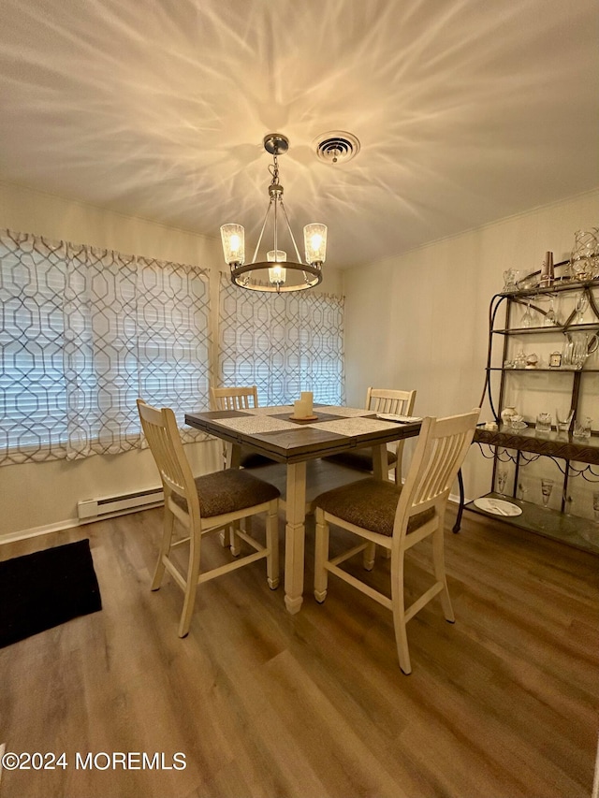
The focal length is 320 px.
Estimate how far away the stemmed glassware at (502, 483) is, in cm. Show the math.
Endpoints: (503, 469), (500, 494)
Real size ≈ 19.9 cm
Size in pixels = √((503 − 500)² + (494 − 469)²) = 25 px
Distance from the camera = focal length × real size ÷ size in pixels = 320 × 19.9 ÷ 25 = 254.7 cm
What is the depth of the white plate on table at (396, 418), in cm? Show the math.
Endpoints: (376, 415), (421, 421)
Real size ≈ 28.1 cm
Size in pixels = √((421 − 376)² + (421 − 415)²) = 45 px
Distance from the camera = focal length × real size ÷ size in pixels = 320 × 28.1 ÷ 45 = 199.8 cm
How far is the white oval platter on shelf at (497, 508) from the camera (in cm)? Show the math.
Endpoints: (473, 500), (521, 513)
Real size ≈ 35.1 cm
Size in pixels = √((521 − 473)² + (513 − 500)²) = 50 px
Distance from the camera = focal length × real size ÷ size in pixels = 320 × 35.1 ÷ 50 = 224.6 cm
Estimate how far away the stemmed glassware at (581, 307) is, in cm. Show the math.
Endpoints: (583, 294), (577, 324)
Real size ≈ 20.4 cm
Size in pixels = √((583 − 577)² + (324 − 294)²) = 31 px
Distance from the camera = focal length × real size ÷ size in pixels = 320 × 20.4 ÷ 31 = 210.6 cm
